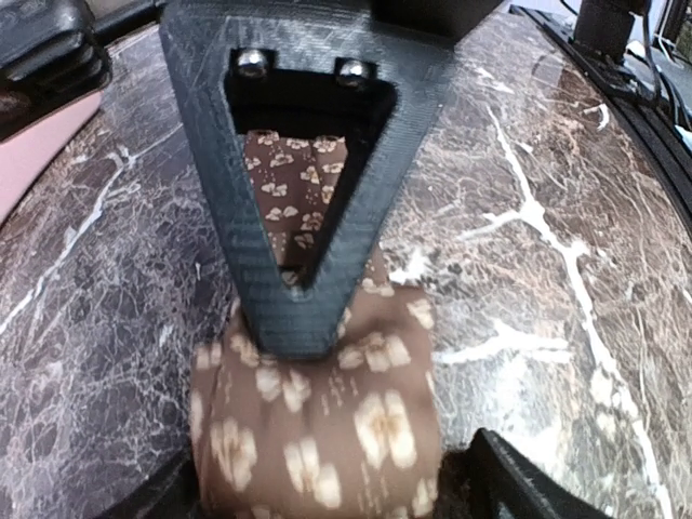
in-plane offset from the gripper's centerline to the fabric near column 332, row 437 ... left by 0.3 cm and up by 2.9 cm
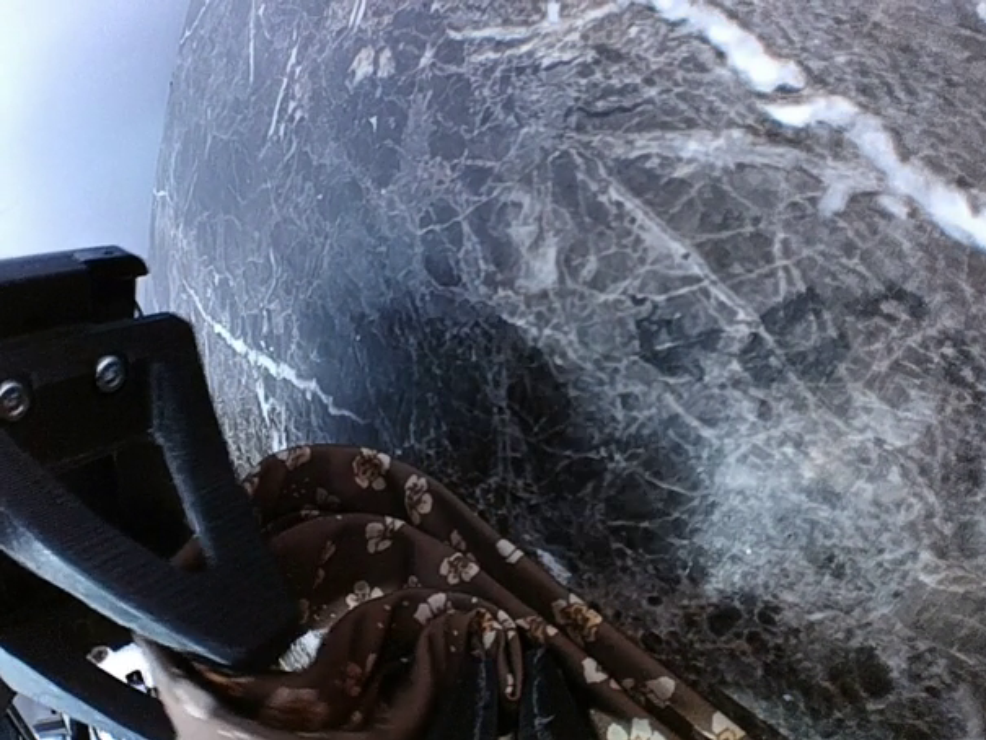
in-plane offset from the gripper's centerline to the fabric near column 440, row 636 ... left by 1.1 cm and up by 1.5 cm
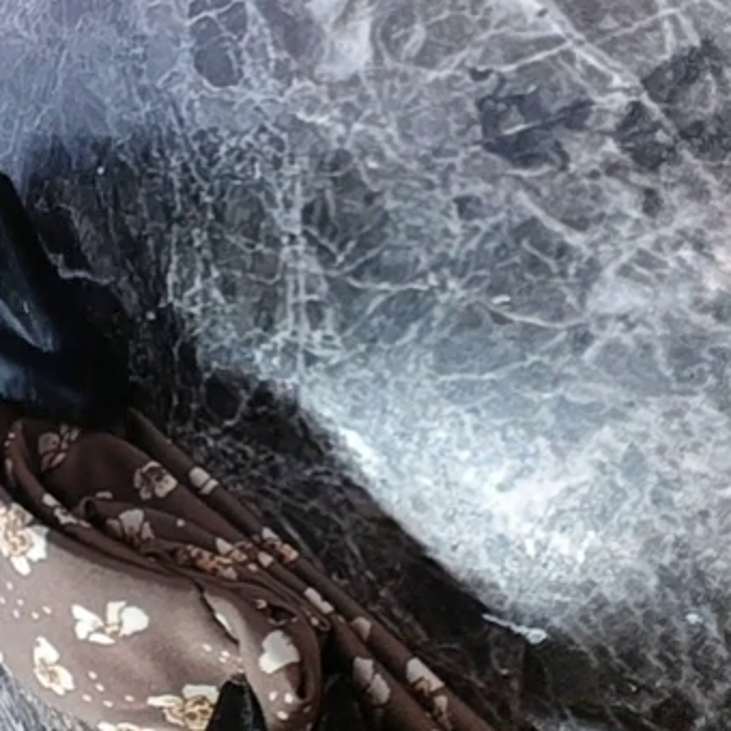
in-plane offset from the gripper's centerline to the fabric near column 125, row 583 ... left by 2.0 cm and up by 2.1 cm
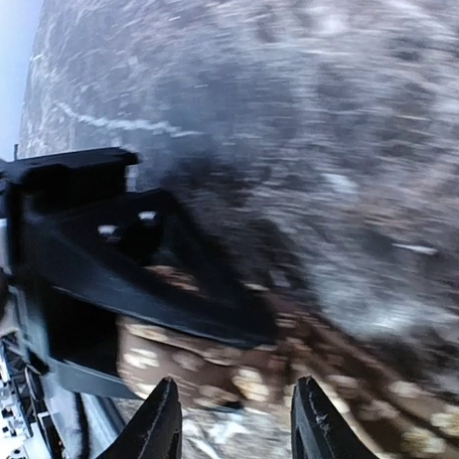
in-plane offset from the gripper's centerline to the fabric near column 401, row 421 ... right by 5.2 cm and down by 0.5 cm
